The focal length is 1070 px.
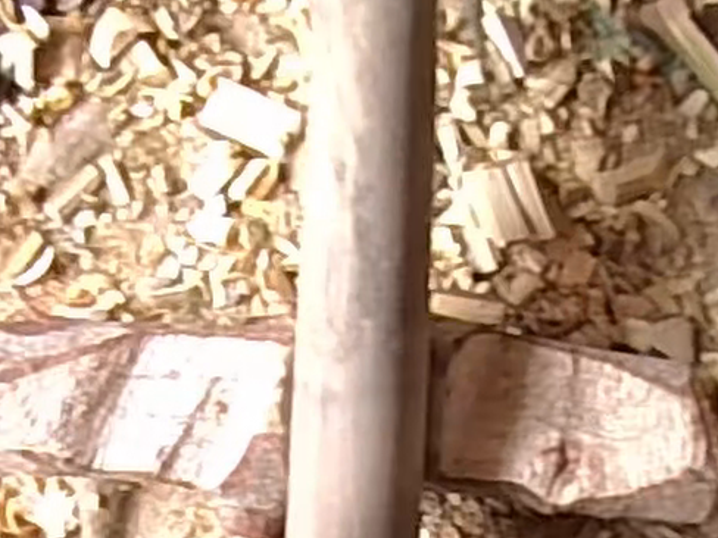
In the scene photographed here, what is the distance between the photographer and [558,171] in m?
0.564

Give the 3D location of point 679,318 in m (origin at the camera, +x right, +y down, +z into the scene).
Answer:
(0.160, 0.025, 0.545)

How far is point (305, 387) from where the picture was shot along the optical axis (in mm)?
446

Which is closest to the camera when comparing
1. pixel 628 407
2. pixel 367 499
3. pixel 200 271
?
pixel 367 499

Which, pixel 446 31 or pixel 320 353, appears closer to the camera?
pixel 320 353

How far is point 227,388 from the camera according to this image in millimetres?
477

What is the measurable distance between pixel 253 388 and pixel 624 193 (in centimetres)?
22.3

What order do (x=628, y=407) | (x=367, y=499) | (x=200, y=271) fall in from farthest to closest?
1. (x=200, y=271)
2. (x=628, y=407)
3. (x=367, y=499)

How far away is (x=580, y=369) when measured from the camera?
0.488 metres

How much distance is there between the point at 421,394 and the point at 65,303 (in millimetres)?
191

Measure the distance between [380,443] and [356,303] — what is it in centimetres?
5.7

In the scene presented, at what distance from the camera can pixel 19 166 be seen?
53.9 cm

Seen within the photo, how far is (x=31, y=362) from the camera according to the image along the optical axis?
0.459 meters

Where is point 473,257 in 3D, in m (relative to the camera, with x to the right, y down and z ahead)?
(0.057, -0.006, 0.544)

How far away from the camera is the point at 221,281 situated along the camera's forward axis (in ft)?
1.747

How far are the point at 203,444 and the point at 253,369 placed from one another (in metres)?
0.040

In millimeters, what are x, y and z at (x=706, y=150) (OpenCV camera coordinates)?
(182, -62, 569)

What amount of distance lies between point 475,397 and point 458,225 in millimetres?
103

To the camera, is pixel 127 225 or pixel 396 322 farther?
pixel 127 225

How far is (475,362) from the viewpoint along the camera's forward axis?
48.5cm

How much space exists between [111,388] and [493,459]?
17.0 cm

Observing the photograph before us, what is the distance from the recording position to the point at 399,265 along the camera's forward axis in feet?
1.447

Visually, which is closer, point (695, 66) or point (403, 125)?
point (403, 125)
